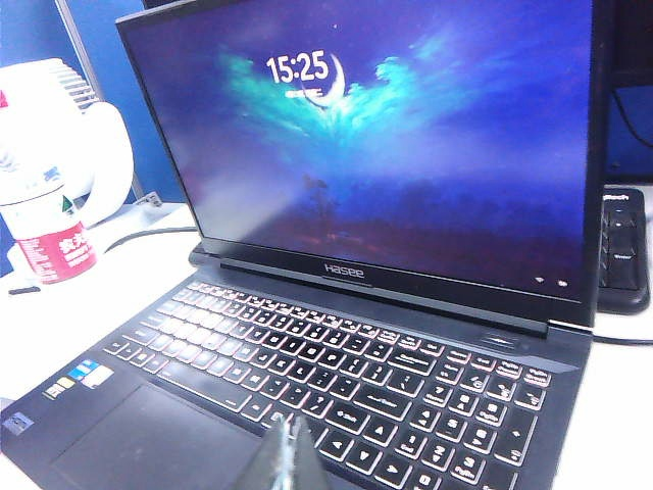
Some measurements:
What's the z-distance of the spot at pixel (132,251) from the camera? 0.595 m.
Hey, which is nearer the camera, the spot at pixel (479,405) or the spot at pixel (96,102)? The spot at pixel (479,405).
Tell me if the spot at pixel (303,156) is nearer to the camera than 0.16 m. No.
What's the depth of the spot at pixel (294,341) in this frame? 0.343 m.
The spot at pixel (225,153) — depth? 0.381 m.
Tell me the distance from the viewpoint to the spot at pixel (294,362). 0.323 m.
